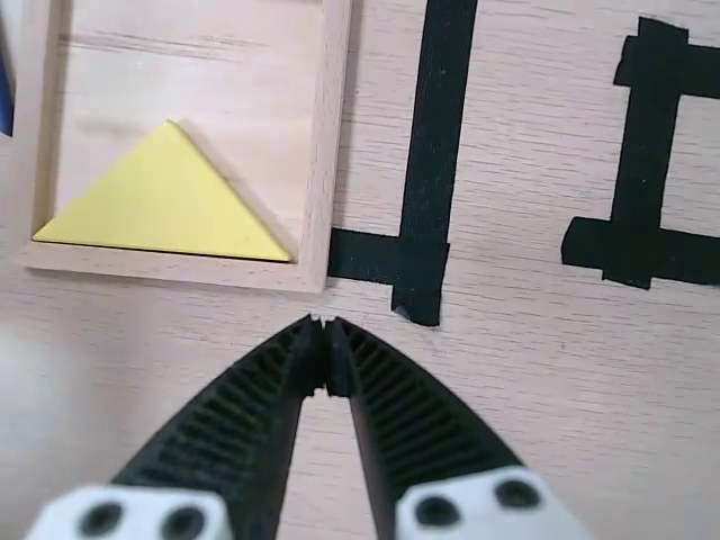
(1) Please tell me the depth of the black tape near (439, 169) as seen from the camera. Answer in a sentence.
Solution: In this image, the depth of the black tape near (439, 169) is roughly 196 mm.
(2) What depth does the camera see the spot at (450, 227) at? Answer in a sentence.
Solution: Measured from the camera, the spot at (450, 227) is 197 mm away.
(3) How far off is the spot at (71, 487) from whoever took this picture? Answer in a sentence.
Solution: Along the camera's viewing axis, the spot at (71, 487) is 204 mm out.
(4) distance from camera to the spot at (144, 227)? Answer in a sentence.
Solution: From where the picture was taken, the spot at (144, 227) is about 189 mm away.
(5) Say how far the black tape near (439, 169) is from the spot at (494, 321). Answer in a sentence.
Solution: Taking depth into account, the black tape near (439, 169) and the spot at (494, 321) are 62 mm apart.
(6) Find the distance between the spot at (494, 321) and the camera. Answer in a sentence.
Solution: The camera is separated from the spot at (494, 321) by 198 mm.
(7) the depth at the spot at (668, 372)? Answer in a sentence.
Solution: From the viewpoint of this photo, the spot at (668, 372) is 198 mm away.
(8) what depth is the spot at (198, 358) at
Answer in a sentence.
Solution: The camera is separated from the spot at (198, 358) by 201 mm.
